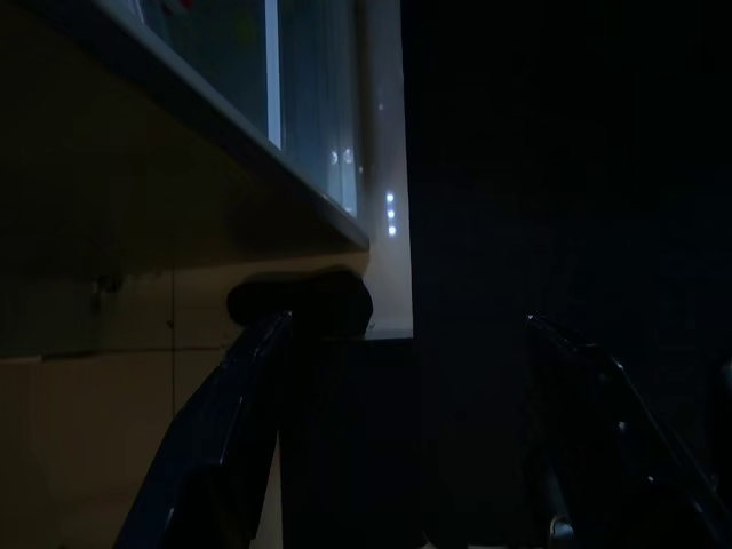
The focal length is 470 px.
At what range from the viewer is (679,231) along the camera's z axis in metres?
0.61

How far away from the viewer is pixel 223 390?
77 mm

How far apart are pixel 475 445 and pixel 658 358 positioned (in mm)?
262

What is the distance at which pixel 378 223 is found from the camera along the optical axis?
0.69m

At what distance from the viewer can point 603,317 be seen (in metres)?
0.62

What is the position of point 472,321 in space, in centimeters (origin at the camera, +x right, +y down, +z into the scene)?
(14.3, 6.6, 64.9)

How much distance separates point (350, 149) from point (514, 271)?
0.918 feet

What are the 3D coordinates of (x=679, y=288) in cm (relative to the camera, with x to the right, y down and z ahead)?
(40.1, 1.8, 60.1)

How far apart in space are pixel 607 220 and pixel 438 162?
9.57 inches

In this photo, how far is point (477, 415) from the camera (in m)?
0.64

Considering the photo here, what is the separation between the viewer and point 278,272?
0.70 metres

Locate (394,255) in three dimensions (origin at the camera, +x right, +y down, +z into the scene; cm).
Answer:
(3.5, -2.8, 67.9)

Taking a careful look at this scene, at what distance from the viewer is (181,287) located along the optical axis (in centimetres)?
74.3

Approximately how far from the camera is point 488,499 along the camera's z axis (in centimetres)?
62.7

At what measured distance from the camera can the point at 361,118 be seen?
2.254 ft

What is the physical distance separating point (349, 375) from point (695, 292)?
18.57 inches

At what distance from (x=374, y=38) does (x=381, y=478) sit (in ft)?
2.15

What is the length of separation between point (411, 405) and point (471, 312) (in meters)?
0.15
